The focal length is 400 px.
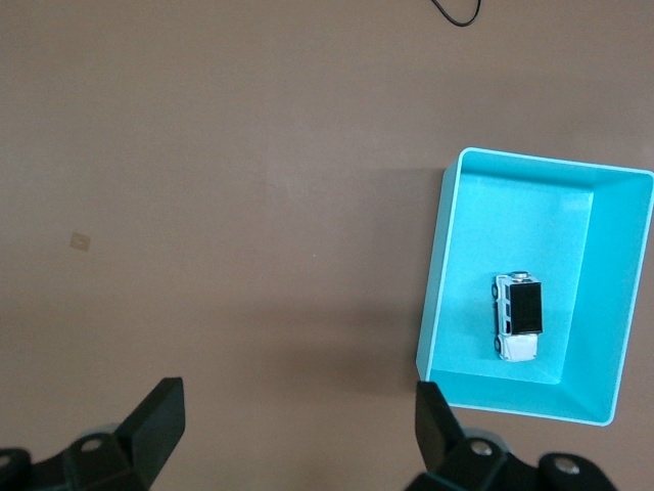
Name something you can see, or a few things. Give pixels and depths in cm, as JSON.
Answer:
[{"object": "bin", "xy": [438, 297], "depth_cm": 47.7}]

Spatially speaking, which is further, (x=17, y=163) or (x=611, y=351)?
(x=17, y=163)

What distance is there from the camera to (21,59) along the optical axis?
57.5cm

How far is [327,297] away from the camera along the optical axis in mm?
585

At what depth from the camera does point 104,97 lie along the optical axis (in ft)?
1.888

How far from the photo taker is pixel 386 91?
566 millimetres

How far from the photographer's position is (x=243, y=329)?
0.590 m

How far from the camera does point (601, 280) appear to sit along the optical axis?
51.5 centimetres

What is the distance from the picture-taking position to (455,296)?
1.897 ft

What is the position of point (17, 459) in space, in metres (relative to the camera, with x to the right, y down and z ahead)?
(-0.083, 0.056, 0.104)

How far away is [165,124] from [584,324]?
656 mm

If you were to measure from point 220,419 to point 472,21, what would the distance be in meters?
0.692

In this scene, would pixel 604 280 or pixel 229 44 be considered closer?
pixel 604 280

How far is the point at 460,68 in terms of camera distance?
1.844ft

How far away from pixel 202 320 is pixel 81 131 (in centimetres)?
33.3

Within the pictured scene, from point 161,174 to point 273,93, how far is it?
0.202 m

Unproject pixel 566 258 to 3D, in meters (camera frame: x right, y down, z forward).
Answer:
(0.344, 0.016, 0.570)
